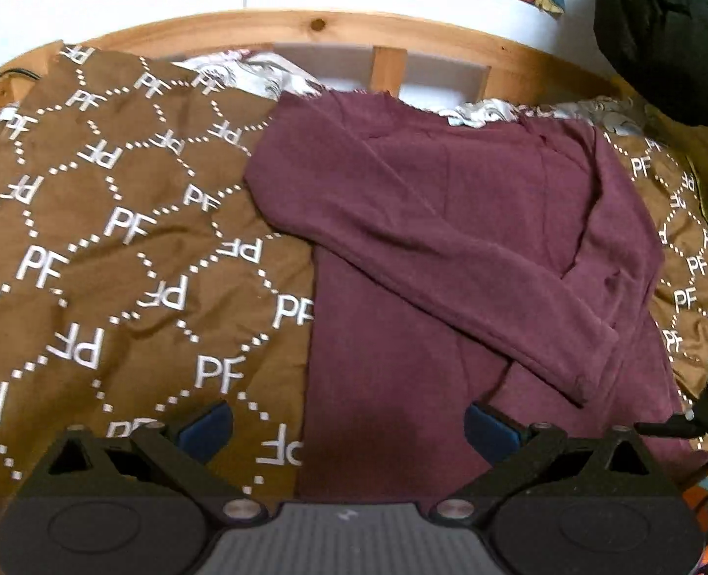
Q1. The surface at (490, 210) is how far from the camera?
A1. 33.8 cm.

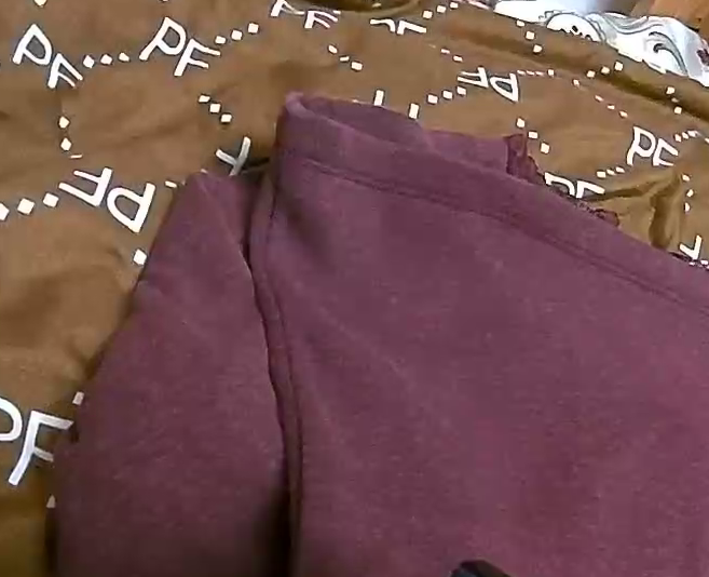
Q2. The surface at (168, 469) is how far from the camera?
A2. 20.9 cm.

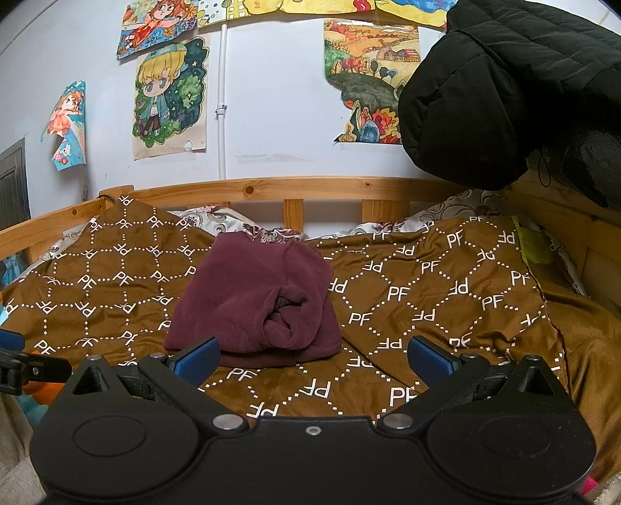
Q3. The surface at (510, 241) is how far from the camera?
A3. 40.7 cm.

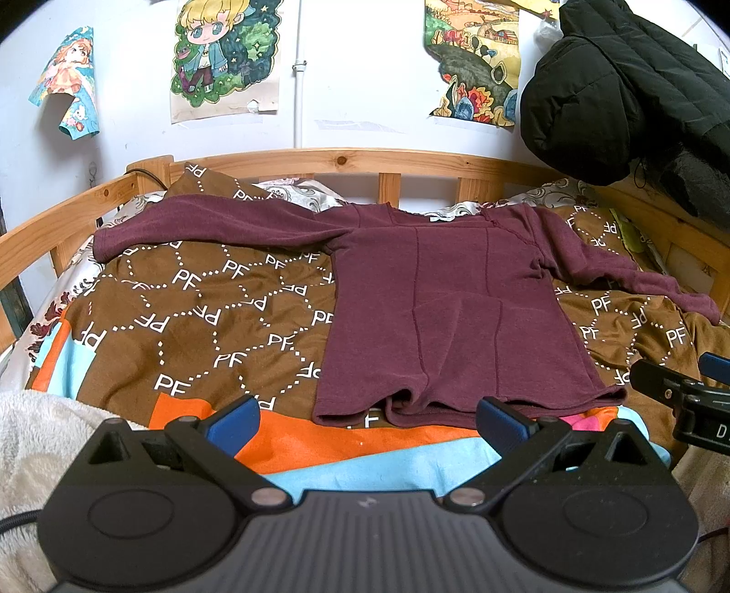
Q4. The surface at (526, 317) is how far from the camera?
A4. 43.7 cm.

